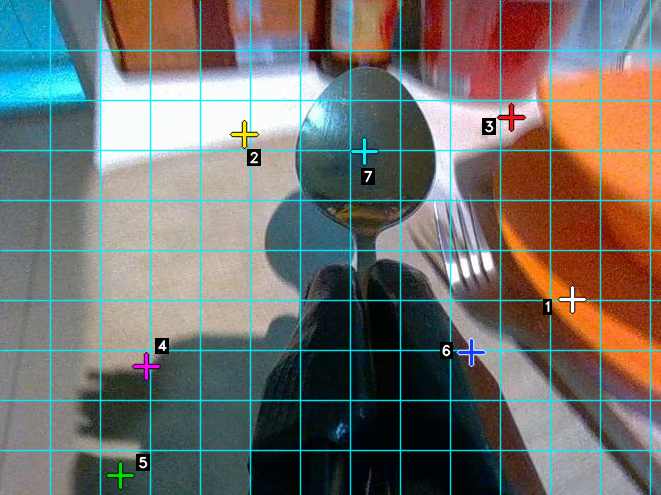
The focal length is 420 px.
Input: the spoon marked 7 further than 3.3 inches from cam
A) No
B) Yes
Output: B
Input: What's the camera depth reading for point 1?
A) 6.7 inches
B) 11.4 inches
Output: A
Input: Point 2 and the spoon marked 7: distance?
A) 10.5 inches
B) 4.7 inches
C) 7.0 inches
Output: C
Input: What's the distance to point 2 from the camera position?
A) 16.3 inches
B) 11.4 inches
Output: B
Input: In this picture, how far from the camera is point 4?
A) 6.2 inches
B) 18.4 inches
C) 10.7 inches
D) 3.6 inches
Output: A
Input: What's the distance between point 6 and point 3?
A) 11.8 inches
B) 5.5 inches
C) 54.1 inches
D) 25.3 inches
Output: A
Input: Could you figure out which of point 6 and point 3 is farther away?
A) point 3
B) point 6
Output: A
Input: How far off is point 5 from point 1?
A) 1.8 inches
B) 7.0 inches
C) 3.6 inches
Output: B
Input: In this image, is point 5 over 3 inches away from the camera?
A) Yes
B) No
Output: A
